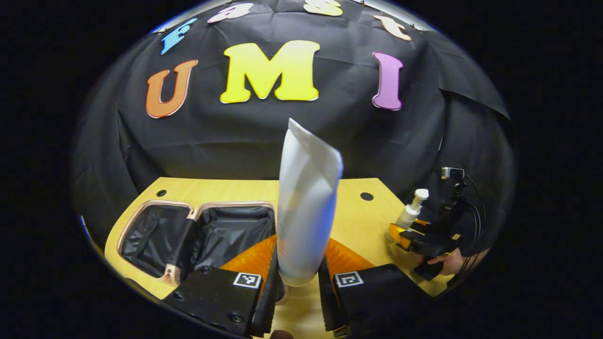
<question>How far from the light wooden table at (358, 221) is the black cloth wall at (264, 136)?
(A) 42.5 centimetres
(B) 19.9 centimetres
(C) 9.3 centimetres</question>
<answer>(A) 42.5 centimetres</answer>
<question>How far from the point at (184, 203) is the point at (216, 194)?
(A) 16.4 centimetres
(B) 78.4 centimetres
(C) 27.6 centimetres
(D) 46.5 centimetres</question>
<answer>(A) 16.4 centimetres</answer>
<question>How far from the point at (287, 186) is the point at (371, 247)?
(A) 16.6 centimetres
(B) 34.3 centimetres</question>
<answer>(B) 34.3 centimetres</answer>
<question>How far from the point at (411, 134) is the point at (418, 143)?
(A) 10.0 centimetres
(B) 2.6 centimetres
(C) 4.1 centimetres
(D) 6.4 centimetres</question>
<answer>(D) 6.4 centimetres</answer>
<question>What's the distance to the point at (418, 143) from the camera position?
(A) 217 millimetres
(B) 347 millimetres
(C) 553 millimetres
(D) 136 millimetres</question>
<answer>(C) 553 millimetres</answer>
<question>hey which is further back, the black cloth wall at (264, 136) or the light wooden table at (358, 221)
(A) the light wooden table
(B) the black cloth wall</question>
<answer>(B) the black cloth wall</answer>
